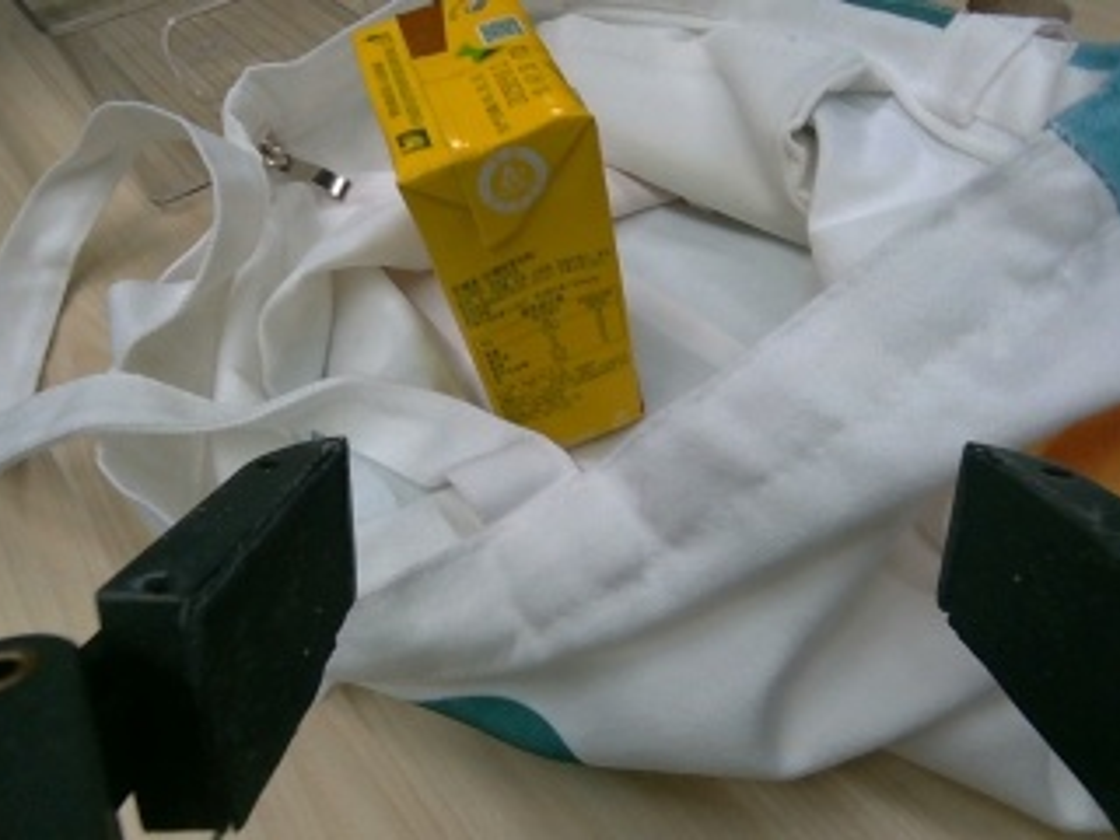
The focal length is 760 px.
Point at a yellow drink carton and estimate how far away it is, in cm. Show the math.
Location: (484, 117)
Endpoints: (429, 249), (605, 188)
Size in pixels = sqrt((605 - 429)**2 + (249 - 188)**2) = 186 px
Physical size ~ 3.9 cm
Distance from the camera = focal length * physical size / size in pixels = 760 * 3.9 / 186 = 15.9 cm
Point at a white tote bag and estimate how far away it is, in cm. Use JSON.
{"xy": [922, 281], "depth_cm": 14.3}
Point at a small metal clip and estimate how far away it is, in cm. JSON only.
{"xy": [330, 176], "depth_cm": 28.7}
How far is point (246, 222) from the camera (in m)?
0.233
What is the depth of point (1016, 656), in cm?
8.5
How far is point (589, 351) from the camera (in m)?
0.199
